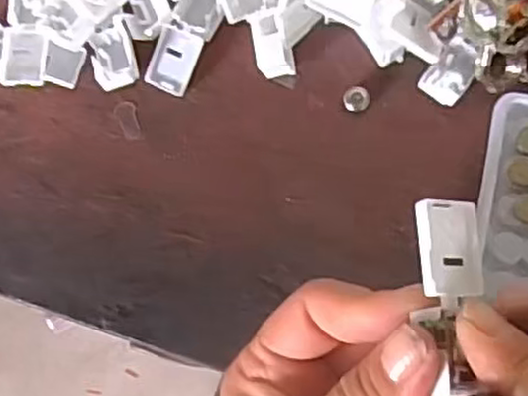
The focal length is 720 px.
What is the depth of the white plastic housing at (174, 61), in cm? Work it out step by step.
Edges: (186, 29), (162, 91)
Actual size: about 3.0 cm
Size in pixels = sqrt((186 - 162)^2 + (91 - 29)^2) = 66 px
Distance = focal length * actual size / size in pixels = 720 * 3.0 / 66 = 32.7 cm
